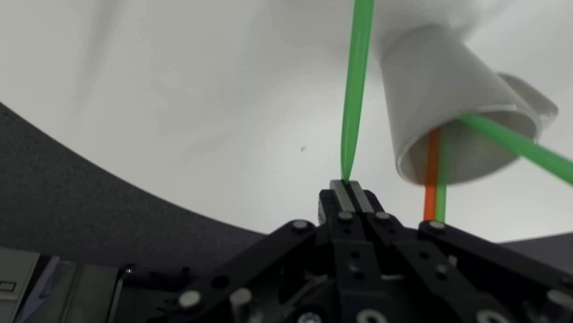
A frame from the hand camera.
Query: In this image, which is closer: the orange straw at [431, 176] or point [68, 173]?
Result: The orange straw at [431, 176]
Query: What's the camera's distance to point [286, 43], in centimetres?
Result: 25.9 centimetres
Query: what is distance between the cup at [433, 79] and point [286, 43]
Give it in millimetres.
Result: 117 millimetres
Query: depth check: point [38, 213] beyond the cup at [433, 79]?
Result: Yes
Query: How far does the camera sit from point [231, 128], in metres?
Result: 0.339 metres
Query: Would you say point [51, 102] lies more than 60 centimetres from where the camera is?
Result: No
